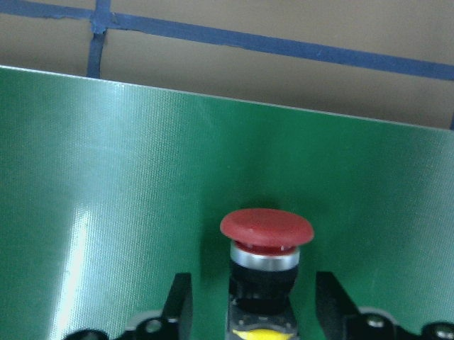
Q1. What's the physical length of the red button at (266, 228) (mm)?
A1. ~41 millimeters

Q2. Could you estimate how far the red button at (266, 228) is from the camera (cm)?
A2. ~14.1 centimeters

